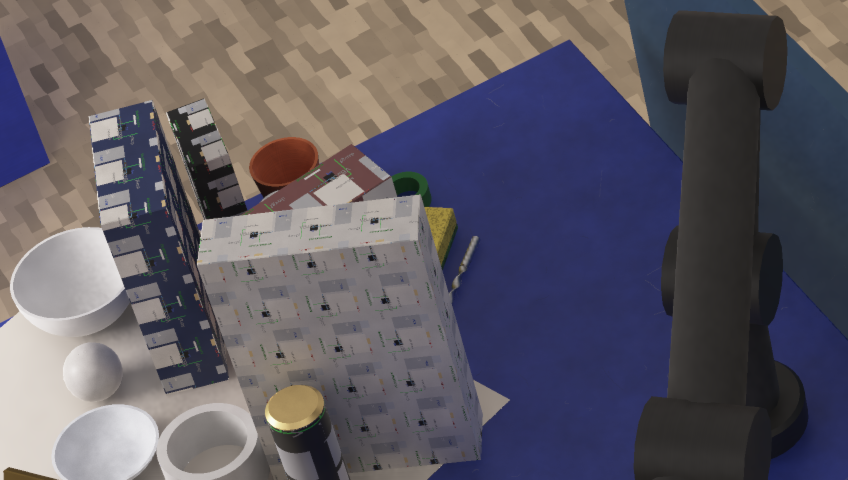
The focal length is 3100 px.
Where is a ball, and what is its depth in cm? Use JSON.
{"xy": [92, 372], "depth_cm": 292.9}
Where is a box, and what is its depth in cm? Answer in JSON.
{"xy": [346, 328], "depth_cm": 270.0}
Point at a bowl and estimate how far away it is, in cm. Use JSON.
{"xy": [70, 284], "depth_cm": 308.0}
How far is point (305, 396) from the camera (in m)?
2.729
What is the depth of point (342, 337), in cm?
270.9
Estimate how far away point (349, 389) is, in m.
2.756
